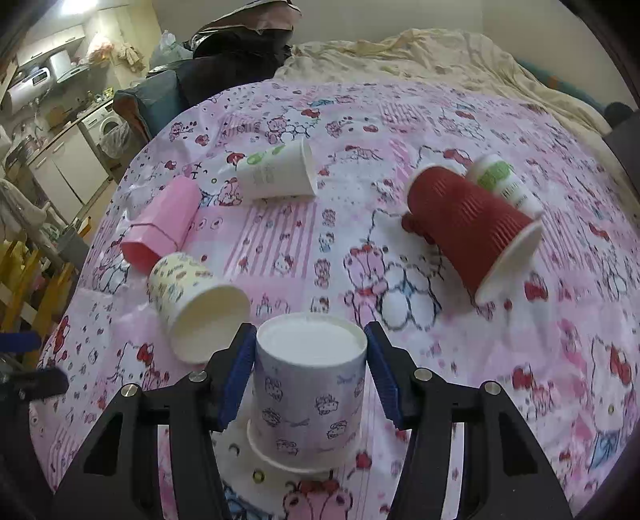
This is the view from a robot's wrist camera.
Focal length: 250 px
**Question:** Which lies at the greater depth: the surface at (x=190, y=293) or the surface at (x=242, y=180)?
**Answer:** The surface at (x=242, y=180).

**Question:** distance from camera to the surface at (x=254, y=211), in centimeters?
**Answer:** Around 27.9 centimetres.

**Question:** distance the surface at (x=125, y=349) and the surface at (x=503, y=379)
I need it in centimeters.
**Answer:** Around 33.7 centimetres.

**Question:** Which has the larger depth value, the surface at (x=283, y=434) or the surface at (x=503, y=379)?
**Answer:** The surface at (x=503, y=379).

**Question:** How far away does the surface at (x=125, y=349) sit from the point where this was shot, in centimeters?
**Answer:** Around 18.3 centimetres.

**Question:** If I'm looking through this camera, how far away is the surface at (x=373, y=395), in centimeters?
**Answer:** Around 14.8 centimetres.

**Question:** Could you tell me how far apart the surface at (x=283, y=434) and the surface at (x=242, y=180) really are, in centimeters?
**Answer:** Around 24.5 centimetres.

